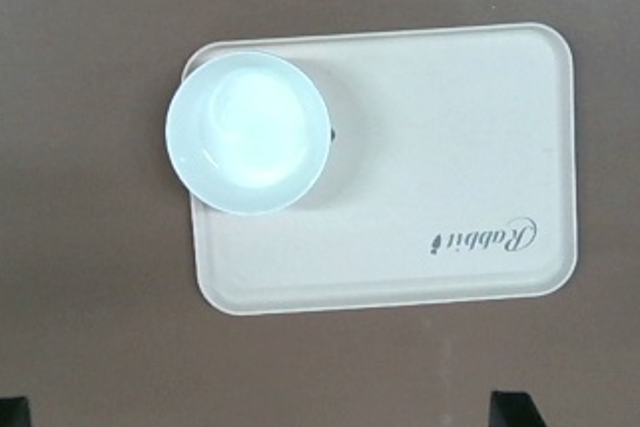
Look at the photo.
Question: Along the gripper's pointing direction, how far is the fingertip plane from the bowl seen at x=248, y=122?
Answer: 0.432 meters more.

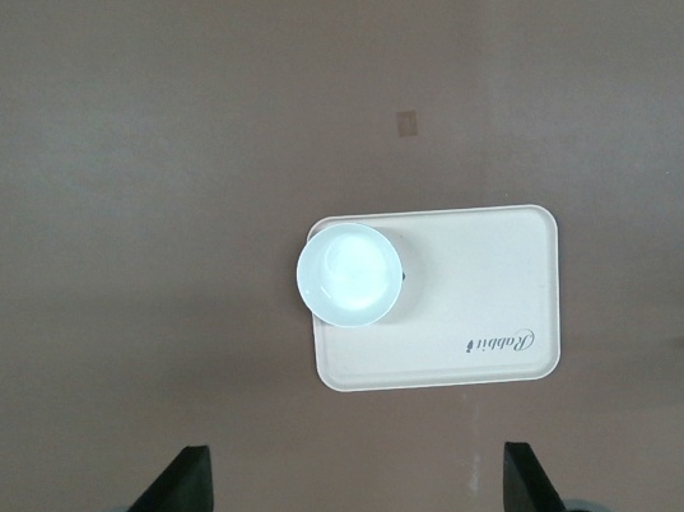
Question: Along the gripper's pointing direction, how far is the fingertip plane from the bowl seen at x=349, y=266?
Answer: 0.430 meters more.

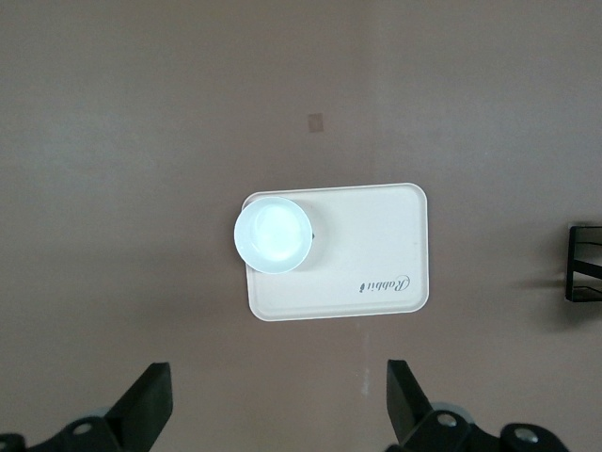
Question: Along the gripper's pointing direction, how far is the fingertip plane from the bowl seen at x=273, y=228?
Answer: 0.429 meters more.

